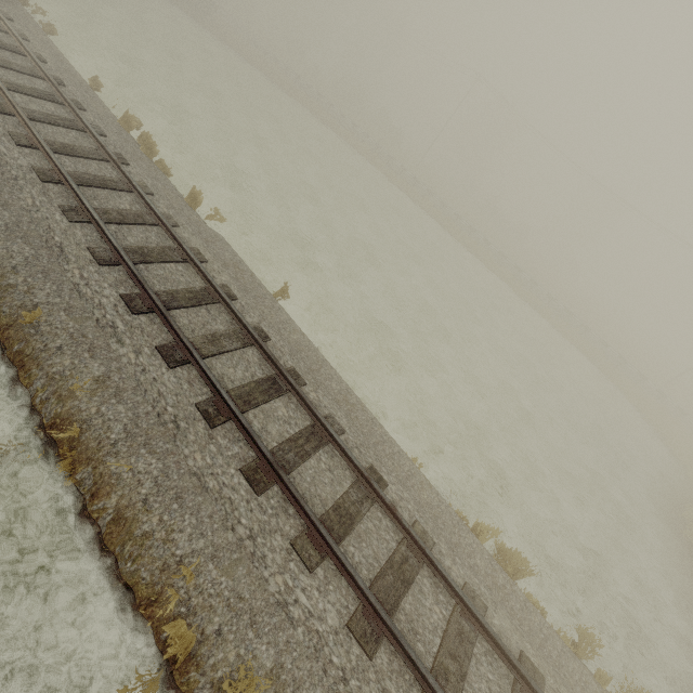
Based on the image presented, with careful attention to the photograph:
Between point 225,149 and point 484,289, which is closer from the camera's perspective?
point 225,149

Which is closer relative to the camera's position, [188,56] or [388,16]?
[188,56]

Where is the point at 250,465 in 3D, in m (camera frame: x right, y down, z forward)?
(-1.64, 2.03, 5.93)

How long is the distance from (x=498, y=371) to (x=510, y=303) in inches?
524

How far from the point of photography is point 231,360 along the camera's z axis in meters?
7.31

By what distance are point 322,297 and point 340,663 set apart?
1084cm

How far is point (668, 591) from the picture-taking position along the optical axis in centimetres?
1190

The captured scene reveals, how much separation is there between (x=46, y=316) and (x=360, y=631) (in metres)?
7.24

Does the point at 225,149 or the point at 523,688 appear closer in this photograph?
the point at 523,688

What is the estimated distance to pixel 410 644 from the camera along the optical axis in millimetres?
5426

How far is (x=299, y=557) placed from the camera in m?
5.39

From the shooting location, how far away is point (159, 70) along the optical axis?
2100 cm

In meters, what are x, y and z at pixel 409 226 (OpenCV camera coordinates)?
(5.03, -9.51, 27.53)

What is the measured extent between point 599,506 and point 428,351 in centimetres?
886

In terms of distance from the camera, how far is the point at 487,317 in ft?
74.0

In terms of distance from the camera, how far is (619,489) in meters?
15.3

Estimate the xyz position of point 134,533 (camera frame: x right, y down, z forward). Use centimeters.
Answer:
(-293, 259, 480)

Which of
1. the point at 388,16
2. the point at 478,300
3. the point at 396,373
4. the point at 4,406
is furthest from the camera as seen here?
the point at 388,16

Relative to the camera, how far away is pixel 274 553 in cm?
528

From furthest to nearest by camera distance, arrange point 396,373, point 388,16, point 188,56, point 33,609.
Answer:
point 388,16 > point 188,56 > point 396,373 > point 33,609

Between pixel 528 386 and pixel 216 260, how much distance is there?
16452 mm

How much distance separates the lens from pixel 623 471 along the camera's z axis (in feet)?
55.3
